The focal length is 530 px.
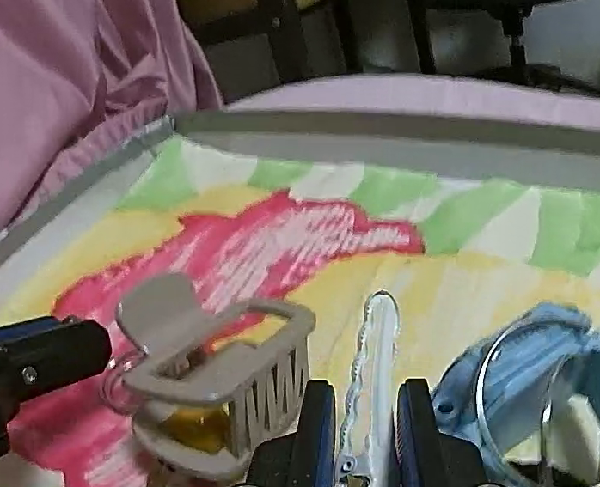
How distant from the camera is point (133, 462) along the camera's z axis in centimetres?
15.7

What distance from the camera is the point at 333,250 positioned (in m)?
0.23

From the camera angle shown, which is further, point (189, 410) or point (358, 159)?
point (358, 159)

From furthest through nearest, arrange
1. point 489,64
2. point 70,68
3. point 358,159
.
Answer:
point 489,64 > point 70,68 > point 358,159

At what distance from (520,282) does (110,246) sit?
21.1cm

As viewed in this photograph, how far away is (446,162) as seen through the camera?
26.8 centimetres

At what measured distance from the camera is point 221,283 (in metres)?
0.23

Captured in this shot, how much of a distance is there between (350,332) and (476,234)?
7.7cm

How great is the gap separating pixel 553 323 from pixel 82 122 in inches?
31.70

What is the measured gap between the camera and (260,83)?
4.289ft

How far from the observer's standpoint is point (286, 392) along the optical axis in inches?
5.86

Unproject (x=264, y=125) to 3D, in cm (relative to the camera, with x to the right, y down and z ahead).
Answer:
(-2.3, -7.3, 32.2)

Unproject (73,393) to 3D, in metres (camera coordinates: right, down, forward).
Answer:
(-0.092, 0.059, 0.192)

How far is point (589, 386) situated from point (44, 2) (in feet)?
2.77

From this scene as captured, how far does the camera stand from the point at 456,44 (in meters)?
1.84

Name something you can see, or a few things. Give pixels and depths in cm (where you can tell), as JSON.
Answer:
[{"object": "thin silver bangle", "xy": [560, 413]}, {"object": "light-blue watch", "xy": [552, 370], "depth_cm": 11.4}, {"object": "white hair clip", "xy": [371, 404], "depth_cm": 10.7}]

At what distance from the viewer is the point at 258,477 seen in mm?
83

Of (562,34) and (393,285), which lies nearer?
(393,285)
